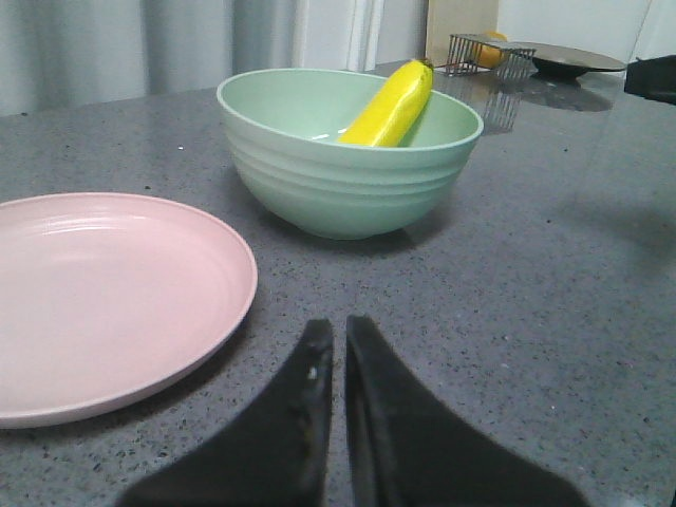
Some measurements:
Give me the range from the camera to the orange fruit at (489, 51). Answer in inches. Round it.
39 inches

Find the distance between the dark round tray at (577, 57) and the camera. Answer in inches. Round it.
40 inches

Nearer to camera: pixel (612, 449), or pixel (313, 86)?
pixel (612, 449)

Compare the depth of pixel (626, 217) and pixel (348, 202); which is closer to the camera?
pixel (348, 202)

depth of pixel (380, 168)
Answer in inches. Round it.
12 inches

